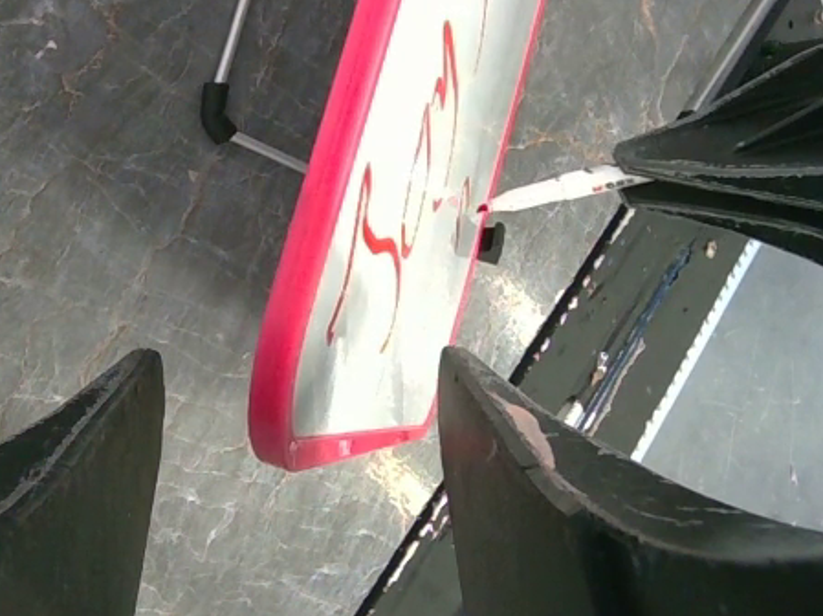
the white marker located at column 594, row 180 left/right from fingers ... right by 10.8 cm
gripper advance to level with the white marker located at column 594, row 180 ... 12.7 cm
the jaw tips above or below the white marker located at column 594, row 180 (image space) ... below
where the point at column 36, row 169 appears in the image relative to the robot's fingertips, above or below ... above
